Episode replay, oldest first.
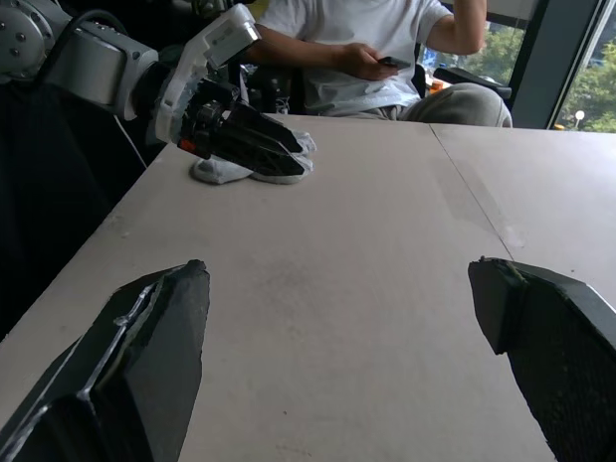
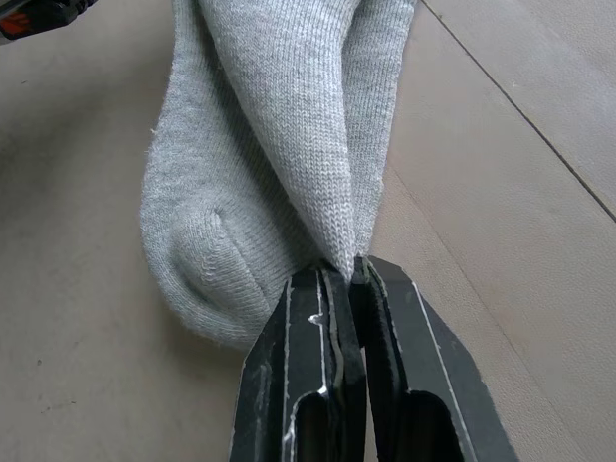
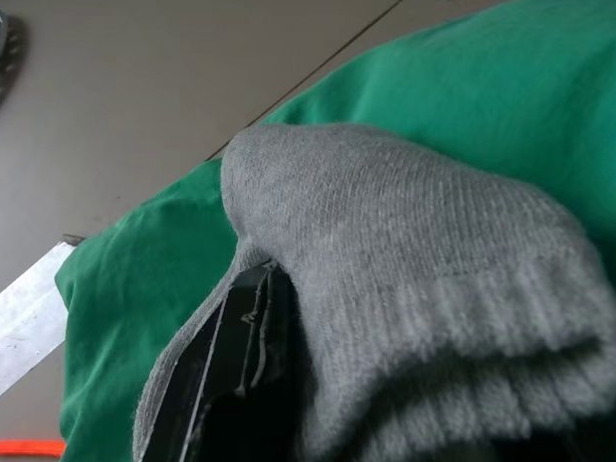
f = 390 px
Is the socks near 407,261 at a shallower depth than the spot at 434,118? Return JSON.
{"value": true}
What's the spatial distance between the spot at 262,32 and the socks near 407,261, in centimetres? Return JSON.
{"value_cm": 19.8}
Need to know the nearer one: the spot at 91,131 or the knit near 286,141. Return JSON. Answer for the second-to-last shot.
{"value": "knit near 286,141"}
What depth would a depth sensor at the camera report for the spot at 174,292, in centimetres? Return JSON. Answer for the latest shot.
{"value_cm": 14.0}
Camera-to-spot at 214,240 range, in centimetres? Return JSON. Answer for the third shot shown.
{"value_cm": 14.5}
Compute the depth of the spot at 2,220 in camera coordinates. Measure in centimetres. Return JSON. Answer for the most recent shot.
{"value_cm": 23.0}
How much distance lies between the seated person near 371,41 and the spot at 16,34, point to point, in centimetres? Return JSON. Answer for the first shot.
{"value_cm": 86.0}
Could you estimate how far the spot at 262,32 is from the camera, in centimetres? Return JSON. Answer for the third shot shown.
{"value_cm": 21.3}
